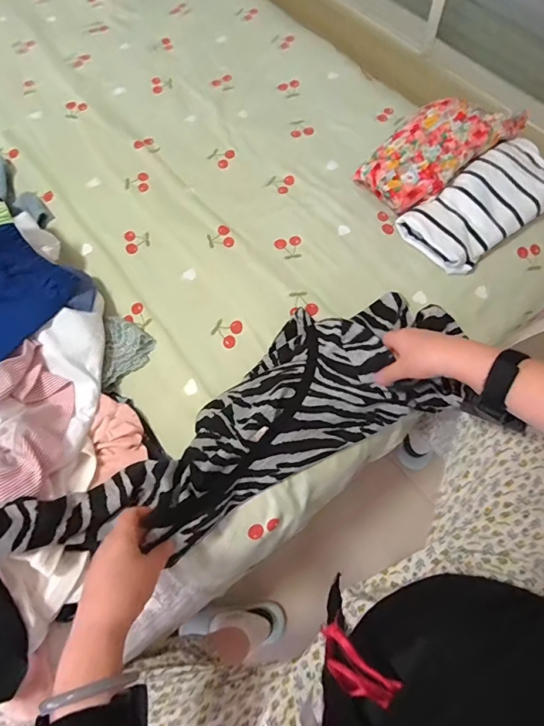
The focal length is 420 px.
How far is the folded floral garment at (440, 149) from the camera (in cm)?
72.9
